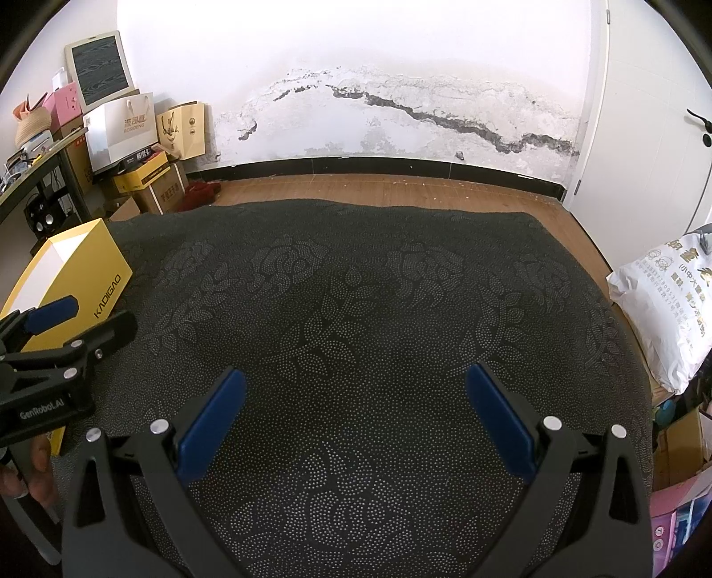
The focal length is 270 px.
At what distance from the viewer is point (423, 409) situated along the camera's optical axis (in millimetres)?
200

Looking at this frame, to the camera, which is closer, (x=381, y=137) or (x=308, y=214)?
(x=308, y=214)

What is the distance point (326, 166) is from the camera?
145.8 centimetres

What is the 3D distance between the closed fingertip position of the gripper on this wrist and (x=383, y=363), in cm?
10.5

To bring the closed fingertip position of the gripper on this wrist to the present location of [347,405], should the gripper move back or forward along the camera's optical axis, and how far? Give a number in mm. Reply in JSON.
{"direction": "forward", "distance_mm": 75}

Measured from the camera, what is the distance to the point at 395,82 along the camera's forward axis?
1075mm

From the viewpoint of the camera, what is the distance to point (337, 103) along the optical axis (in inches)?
46.56

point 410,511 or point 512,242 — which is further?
point 512,242

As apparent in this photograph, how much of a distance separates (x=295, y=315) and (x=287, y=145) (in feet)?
4.763

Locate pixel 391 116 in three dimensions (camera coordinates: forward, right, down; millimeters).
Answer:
(1218, 178, -927)

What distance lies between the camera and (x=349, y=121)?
1.255 metres

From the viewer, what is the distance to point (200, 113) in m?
1.122

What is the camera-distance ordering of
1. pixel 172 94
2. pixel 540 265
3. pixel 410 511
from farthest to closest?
pixel 172 94
pixel 540 265
pixel 410 511

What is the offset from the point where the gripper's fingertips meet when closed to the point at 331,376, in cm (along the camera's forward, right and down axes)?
(9.3, -2.3, 3.4)

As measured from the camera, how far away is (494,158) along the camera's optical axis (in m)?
1.296

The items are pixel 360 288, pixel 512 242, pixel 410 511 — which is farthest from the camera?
pixel 512 242

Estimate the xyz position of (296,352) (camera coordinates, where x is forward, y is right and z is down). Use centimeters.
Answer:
(23.7, -5.5, 5.4)

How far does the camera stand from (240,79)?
1.051 meters

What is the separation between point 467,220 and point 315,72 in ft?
4.191

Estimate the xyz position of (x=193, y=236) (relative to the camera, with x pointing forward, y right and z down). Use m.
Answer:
(0.365, -0.257, -0.086)

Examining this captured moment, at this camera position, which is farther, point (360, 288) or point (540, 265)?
point (540, 265)

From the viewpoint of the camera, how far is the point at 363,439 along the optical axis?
0.185 m

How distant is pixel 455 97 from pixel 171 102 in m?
1.675

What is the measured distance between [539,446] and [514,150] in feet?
5.543

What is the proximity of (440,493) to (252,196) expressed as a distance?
4.994 feet

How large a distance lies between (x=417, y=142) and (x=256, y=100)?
3.030ft

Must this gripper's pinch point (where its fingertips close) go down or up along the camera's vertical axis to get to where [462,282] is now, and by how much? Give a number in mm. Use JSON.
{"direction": "up", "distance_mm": 48}
